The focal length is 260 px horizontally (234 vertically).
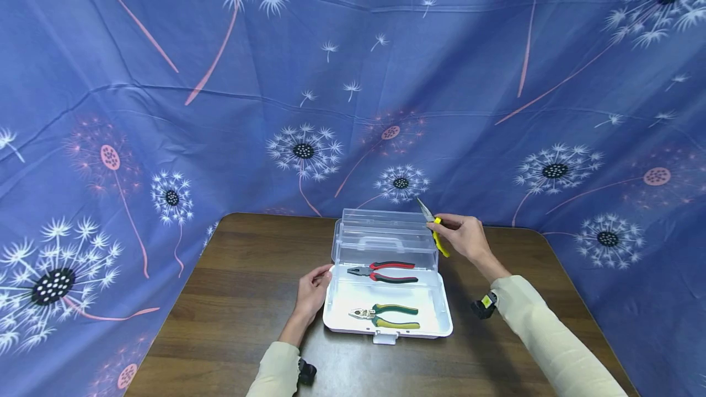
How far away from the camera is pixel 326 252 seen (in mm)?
725

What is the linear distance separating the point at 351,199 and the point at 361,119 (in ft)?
0.95

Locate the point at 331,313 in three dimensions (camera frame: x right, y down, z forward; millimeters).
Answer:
(-33, 287, 580)

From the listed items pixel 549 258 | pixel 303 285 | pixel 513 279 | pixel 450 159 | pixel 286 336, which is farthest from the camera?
pixel 549 258

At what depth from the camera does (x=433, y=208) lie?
2.539 feet

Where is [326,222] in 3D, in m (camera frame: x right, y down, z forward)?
(-0.064, 0.086, 0.824)

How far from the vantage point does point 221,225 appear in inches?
31.36

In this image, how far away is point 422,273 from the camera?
0.64 meters

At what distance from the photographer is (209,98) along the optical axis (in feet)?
1.60

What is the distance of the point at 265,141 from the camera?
1.892 feet

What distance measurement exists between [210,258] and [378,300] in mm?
471

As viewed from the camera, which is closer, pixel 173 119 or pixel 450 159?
pixel 173 119

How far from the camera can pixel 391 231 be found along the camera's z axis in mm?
759

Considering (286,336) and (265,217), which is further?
(265,217)

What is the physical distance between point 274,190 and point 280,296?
313 millimetres

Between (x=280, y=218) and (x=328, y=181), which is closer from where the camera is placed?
(x=328, y=181)

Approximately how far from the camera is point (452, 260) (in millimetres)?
751

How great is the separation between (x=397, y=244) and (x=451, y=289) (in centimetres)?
19.1

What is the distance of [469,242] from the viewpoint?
494mm

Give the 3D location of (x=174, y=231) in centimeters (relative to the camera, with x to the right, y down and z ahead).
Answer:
(-38.2, 7.9, 56.8)

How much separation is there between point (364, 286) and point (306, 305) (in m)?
0.21

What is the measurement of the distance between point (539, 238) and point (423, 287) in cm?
43.7

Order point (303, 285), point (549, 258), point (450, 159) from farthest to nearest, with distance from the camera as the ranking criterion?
point (549, 258) → point (450, 159) → point (303, 285)
